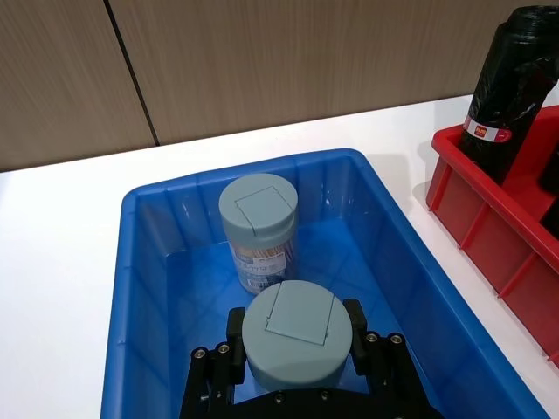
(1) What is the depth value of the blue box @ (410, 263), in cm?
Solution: The camera is 20.2 centimetres from the blue box @ (410, 263).
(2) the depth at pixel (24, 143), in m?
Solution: About 0.373 metres.
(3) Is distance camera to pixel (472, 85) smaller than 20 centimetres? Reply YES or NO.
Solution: NO
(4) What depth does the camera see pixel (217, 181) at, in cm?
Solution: That's 24.8 centimetres.
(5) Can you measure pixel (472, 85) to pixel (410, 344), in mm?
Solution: Around 391 millimetres, point to point.
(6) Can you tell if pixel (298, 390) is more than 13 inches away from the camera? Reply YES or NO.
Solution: NO
